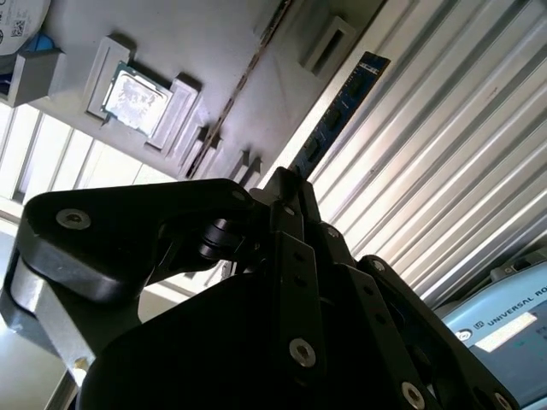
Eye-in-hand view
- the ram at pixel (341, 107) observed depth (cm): 14.3
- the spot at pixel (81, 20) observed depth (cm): 20.9
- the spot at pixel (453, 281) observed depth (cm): 34.5
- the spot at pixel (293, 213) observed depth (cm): 12.4
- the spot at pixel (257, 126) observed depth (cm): 24.8
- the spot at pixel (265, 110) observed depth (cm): 24.3
